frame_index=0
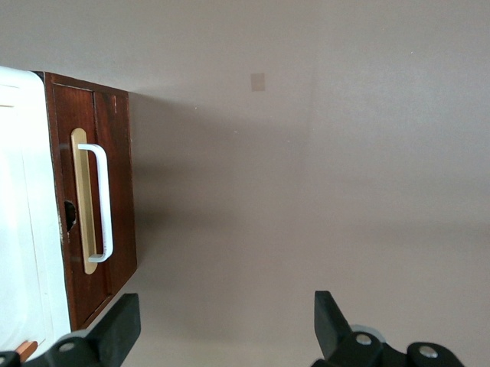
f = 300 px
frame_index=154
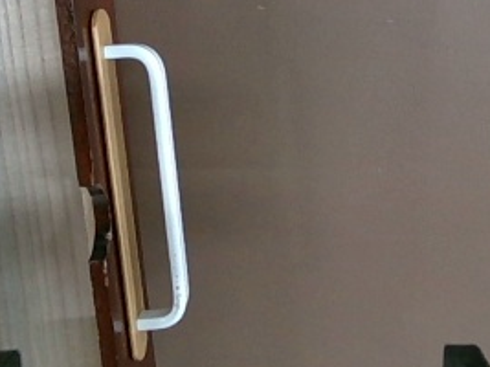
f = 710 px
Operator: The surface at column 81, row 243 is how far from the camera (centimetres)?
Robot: I'd estimate 45.4 cm.
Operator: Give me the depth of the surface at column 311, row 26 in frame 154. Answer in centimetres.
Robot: The surface at column 311, row 26 in frame 154 sits about 51.9 cm away.
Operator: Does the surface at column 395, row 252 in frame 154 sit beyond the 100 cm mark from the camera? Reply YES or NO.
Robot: NO
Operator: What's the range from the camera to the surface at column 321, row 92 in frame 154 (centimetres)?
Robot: Depth: 53.4 cm.
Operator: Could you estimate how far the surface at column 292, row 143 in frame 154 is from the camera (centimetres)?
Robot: About 54.9 cm.
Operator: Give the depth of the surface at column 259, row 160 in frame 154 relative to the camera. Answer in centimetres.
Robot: The camera is 55.6 cm from the surface at column 259, row 160 in frame 154.
